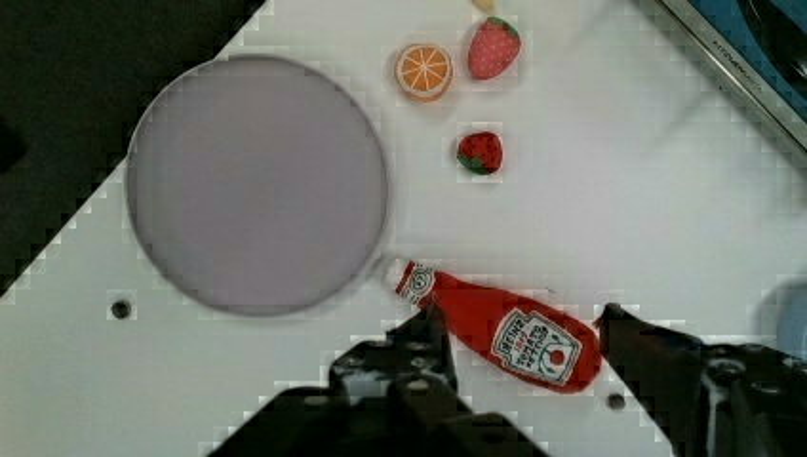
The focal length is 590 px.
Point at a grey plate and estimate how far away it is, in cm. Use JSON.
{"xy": [257, 187], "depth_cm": 55.9}
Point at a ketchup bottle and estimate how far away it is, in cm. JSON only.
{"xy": [505, 330], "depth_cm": 53.2}
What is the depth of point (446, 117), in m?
0.58
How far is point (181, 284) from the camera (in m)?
0.55
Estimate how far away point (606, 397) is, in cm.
58.1
